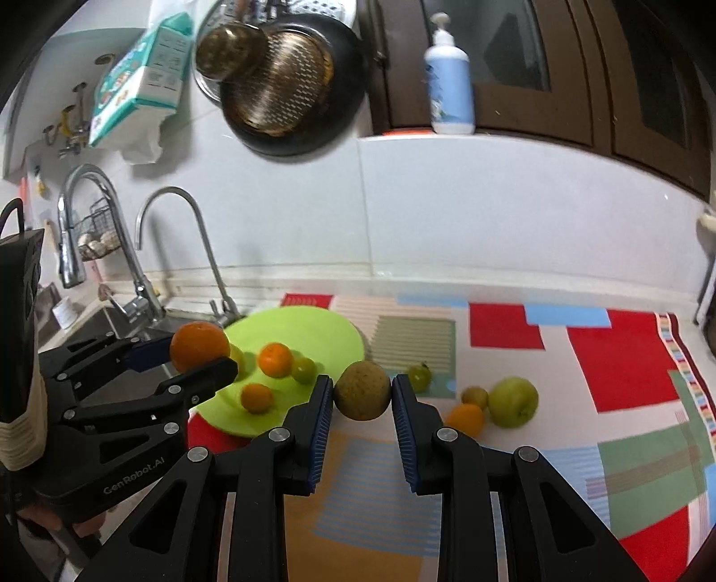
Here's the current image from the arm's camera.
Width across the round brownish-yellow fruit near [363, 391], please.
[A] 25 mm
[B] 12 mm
A
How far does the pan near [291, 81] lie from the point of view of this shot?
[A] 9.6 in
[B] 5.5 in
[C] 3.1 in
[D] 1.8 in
A
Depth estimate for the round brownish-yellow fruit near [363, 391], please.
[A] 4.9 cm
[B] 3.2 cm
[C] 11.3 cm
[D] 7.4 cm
C
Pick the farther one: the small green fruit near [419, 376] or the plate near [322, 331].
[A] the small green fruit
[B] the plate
B
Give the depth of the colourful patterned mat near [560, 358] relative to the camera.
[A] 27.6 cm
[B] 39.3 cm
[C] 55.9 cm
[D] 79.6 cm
A
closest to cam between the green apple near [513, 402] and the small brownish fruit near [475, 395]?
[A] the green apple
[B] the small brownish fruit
A
